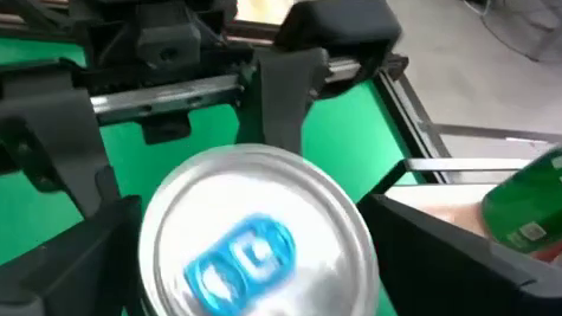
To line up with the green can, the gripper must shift right.
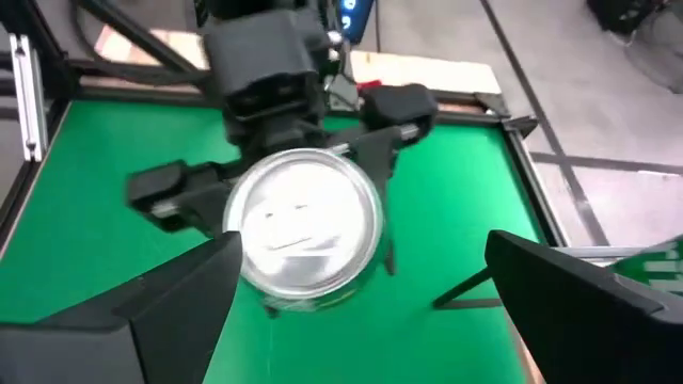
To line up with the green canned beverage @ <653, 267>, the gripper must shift right.
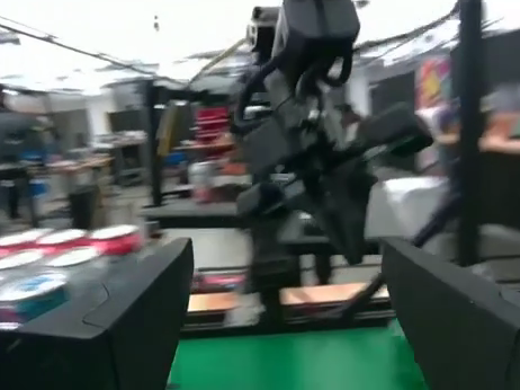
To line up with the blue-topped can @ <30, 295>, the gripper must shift left.
